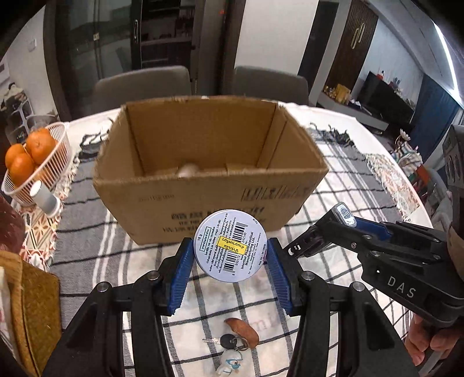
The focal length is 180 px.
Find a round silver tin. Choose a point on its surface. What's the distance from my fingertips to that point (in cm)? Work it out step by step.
Where the fingertips would meet: at (229, 243), depth ~ 13.1 cm
Round silver tin: at (230, 246), depth ~ 11.1 cm
Forward = object depth - fingertip depth = 11.1 - 13.1 = -2.0 cm
Right of the fingertips ~ 0.1 cm
Down from the fingertips ~ -0.4 cm
Straight-line distance = sqrt(forward**2 + right**2 + down**2) = sqrt((-2.0)**2 + 0.1**2 + (-0.4)**2) = 2.0 cm
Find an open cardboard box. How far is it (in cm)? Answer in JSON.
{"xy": [186, 200], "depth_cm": 15.8}
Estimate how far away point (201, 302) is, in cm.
20.6
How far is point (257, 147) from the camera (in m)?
0.31
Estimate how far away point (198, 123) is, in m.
0.25
